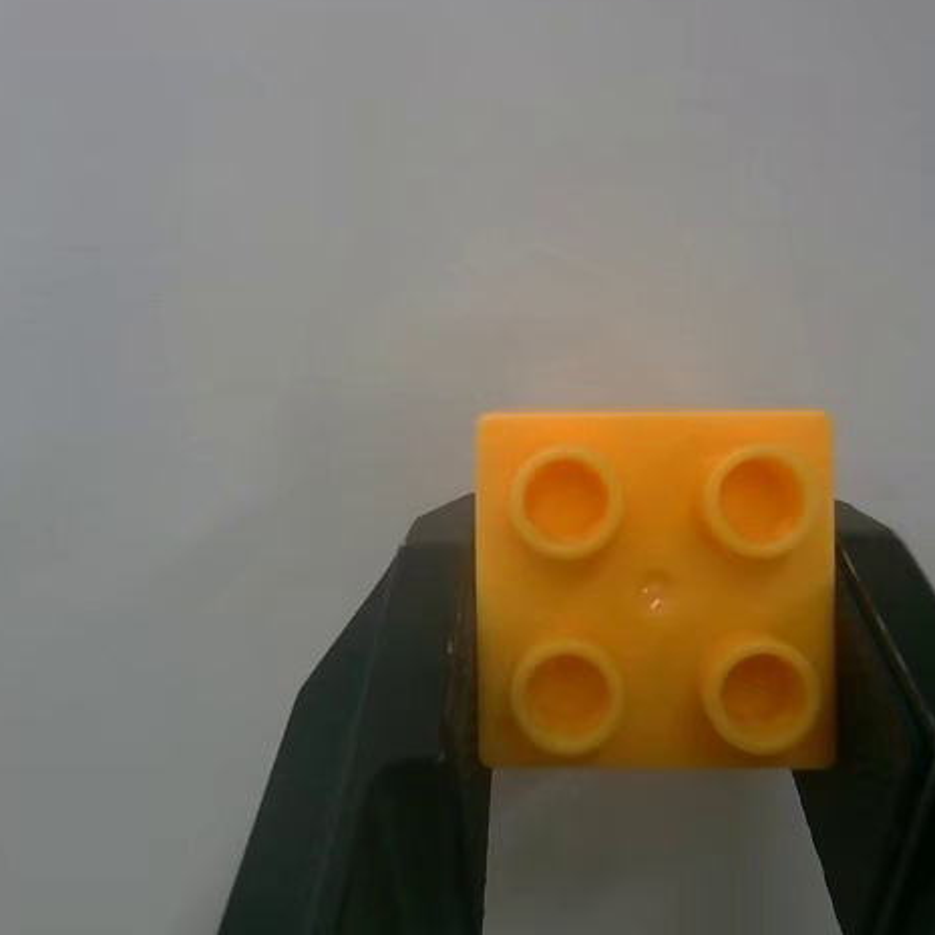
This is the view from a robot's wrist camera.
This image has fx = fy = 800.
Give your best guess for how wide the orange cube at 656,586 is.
About 1.3 in

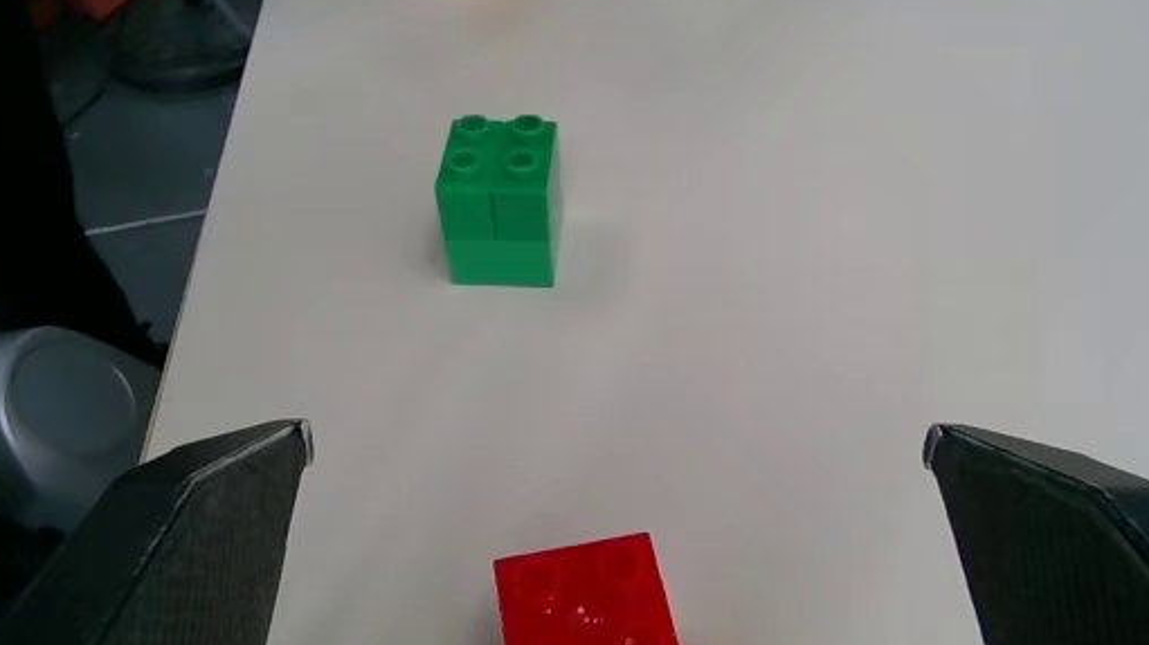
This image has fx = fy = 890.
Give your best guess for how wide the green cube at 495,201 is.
About 1.2 in

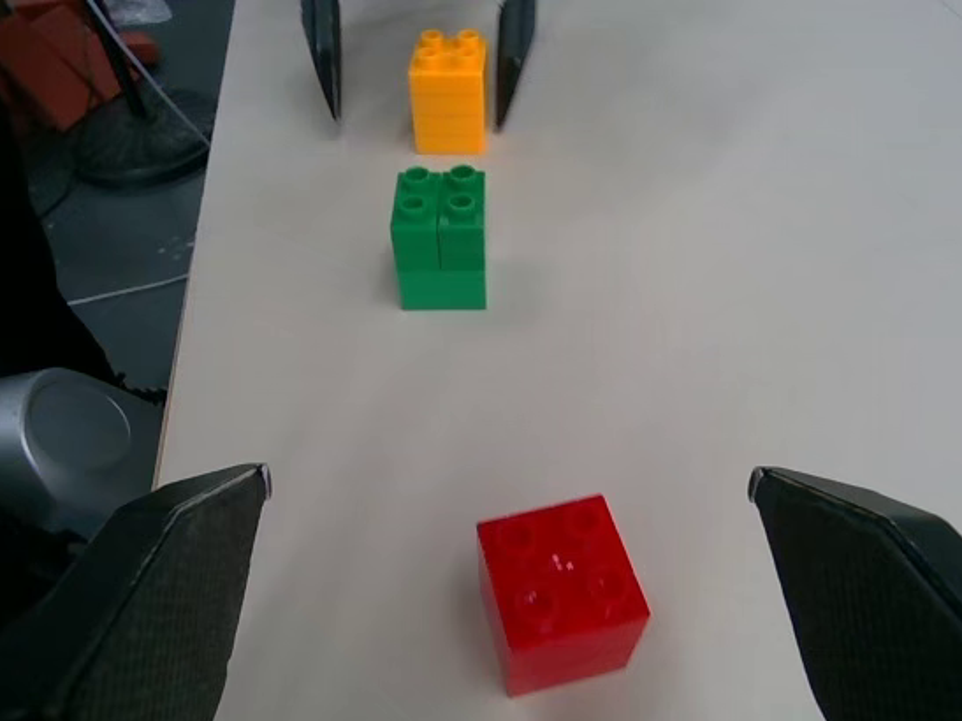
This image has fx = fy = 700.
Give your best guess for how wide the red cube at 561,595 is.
About 1.3 in

